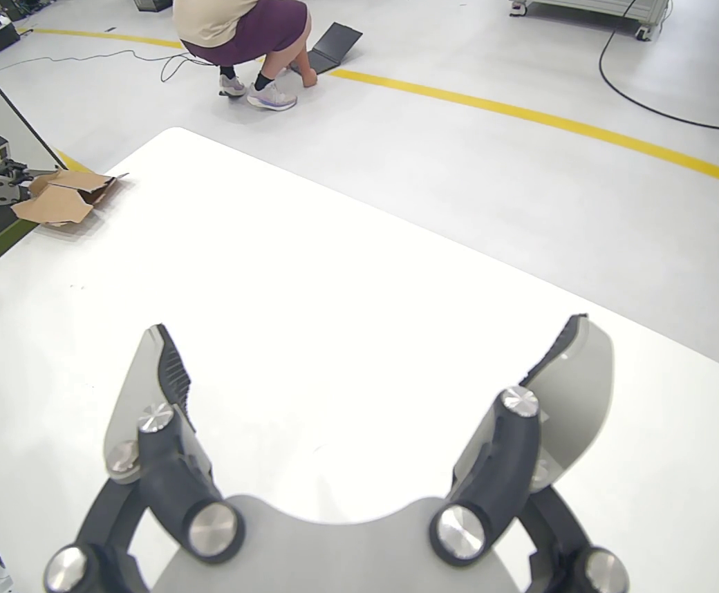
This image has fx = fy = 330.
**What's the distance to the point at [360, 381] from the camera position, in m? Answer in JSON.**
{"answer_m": 0.349}

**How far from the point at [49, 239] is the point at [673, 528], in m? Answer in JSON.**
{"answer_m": 0.888}

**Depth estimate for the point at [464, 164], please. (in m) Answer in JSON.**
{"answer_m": 1.452}

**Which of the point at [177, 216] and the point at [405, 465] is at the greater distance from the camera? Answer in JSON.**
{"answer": "point at [177, 216]"}

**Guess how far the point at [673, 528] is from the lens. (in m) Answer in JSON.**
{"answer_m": 0.250}

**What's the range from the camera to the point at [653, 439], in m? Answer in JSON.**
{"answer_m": 0.288}

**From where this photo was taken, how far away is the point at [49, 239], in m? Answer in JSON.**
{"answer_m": 0.521}

